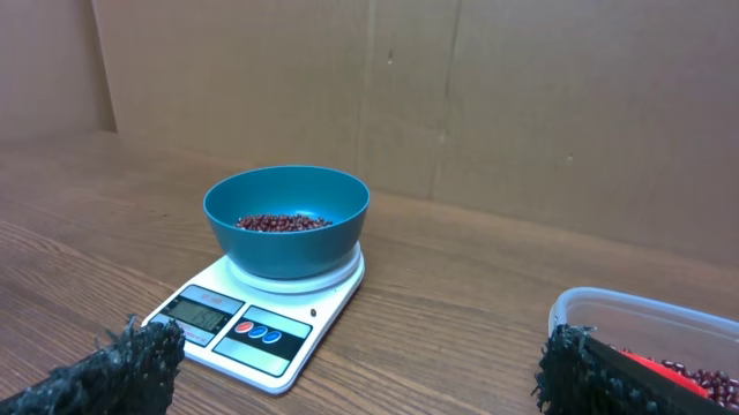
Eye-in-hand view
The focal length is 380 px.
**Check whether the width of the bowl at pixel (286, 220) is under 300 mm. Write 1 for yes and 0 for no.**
1

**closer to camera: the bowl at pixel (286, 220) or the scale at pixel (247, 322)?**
the scale

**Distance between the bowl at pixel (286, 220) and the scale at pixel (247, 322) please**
134 mm

